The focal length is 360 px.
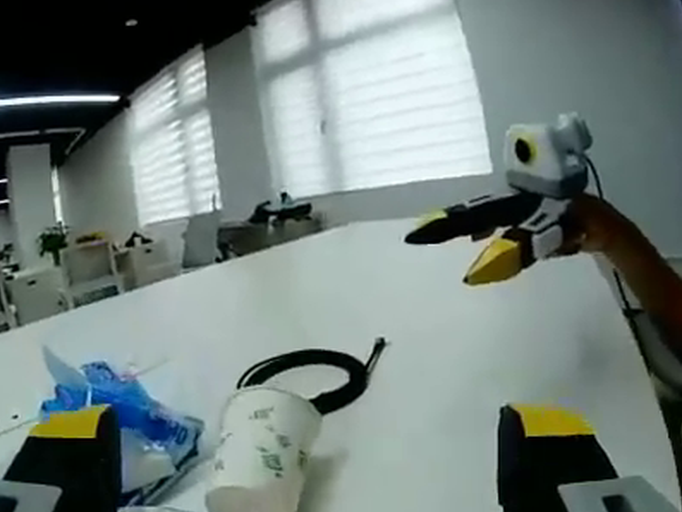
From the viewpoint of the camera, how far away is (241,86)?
9.429 feet

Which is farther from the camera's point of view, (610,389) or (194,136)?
(194,136)

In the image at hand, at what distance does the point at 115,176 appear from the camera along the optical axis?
4.280m

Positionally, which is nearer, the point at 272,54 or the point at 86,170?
the point at 272,54

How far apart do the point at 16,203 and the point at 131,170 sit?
1.940m

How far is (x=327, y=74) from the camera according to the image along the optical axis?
2476 mm

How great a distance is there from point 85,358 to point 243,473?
47.2 centimetres

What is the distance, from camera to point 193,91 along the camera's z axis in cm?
322.9

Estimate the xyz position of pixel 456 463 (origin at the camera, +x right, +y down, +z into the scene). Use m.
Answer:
(0.084, 0.149, 0.223)

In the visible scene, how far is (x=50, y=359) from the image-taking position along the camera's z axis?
20.6 cm

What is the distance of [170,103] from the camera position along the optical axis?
3.445 m

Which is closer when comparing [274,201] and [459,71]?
[459,71]

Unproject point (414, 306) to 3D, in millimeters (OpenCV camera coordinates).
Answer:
(117, 80, 565)

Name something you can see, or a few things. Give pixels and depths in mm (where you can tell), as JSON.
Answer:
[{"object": "coiled black cable", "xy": [311, 373]}, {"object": "white bench", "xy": [497, 322], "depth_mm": 449}, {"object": "blue plastic packet", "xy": [119, 408]}]

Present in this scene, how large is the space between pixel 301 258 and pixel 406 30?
1908 mm

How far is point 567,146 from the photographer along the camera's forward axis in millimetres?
268

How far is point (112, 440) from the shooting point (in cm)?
7.8

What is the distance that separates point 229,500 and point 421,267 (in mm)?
695
